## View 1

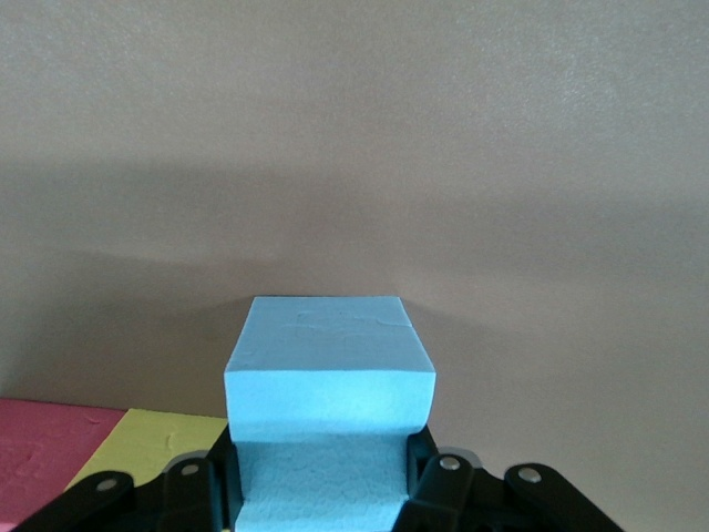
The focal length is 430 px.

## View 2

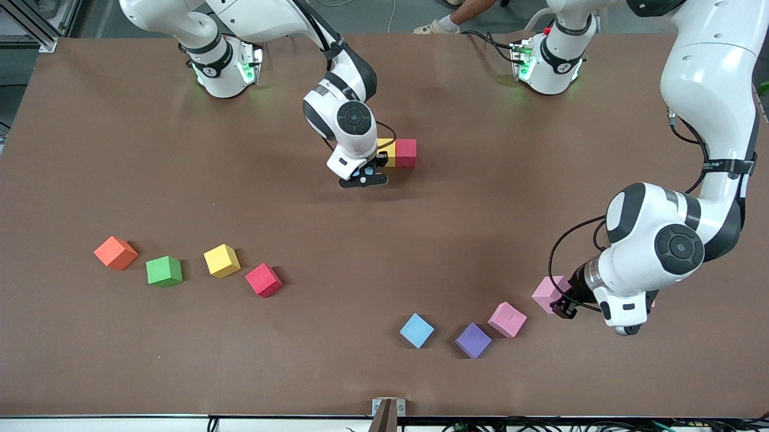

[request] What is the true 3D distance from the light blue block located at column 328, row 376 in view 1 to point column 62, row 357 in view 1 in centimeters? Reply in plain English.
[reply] Point column 62, row 357 in view 1 lies at a distance from the light blue block located at column 328, row 376 in view 1 of about 13.6 cm.
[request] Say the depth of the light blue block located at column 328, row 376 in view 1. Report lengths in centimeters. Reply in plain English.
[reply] The camera is separated from the light blue block located at column 328, row 376 in view 1 by 11.8 cm.
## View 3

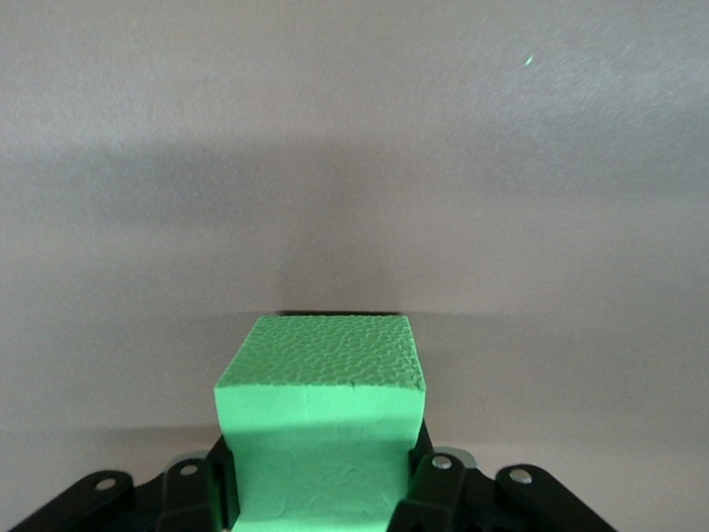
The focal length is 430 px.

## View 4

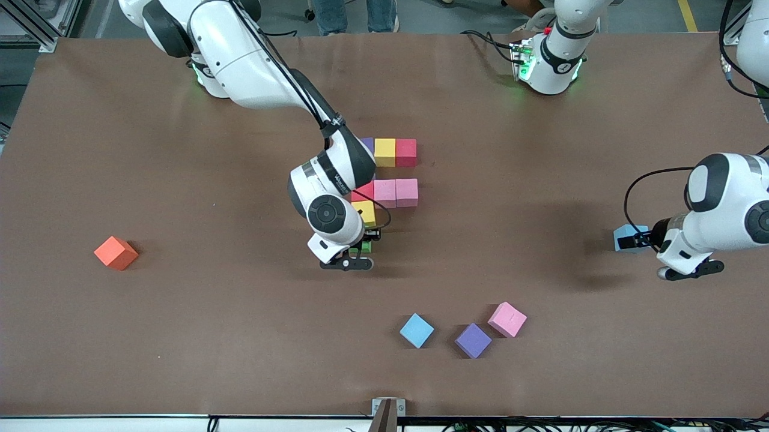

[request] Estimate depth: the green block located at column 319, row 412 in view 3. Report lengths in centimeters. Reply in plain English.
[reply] The depth of the green block located at column 319, row 412 in view 3 is 11.9 cm.
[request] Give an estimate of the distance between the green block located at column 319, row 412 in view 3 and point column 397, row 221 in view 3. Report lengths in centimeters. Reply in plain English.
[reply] As the crow flies, the green block located at column 319, row 412 in view 3 to point column 397, row 221 in view 3 is 8.0 cm.
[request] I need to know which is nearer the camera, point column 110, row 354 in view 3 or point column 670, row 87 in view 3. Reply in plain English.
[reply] Between point column 110, row 354 in view 3 and point column 670, row 87 in view 3, the one closer to the camera is point column 670, row 87 in view 3.
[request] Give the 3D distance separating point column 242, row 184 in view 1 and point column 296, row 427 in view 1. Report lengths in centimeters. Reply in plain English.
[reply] distance from point column 242, row 184 in view 1 to point column 296, row 427 in view 1 is roughly 9.0 cm
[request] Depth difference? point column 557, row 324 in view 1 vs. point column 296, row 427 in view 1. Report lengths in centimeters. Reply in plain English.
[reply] The depth of point column 557, row 324 in view 1 exceeds that of point column 296, row 427 in view 1 by 5.9 cm.
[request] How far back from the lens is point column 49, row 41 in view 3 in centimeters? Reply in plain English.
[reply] The depth of point column 49, row 41 in view 3 is 15.6 cm.
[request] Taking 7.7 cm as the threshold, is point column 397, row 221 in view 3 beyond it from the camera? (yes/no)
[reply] Yes.
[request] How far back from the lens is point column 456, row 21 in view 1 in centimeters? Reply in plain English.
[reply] The depth at point column 456, row 21 in view 1 is 14.6 cm.
